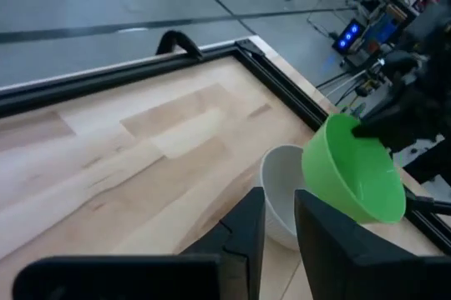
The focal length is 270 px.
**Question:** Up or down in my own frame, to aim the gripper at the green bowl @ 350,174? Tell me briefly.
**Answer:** It's down.

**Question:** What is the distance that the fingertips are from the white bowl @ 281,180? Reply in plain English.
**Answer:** Straight-line range from the fingertips to the white bowl @ 281,180: 295 mm.

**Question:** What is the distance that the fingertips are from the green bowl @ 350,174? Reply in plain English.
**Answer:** Straight-line range from the fingertips to the green bowl @ 350,174: 229 mm.

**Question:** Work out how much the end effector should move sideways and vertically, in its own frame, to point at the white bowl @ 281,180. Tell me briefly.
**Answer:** You'd move 28 mm right and 120 mm down.

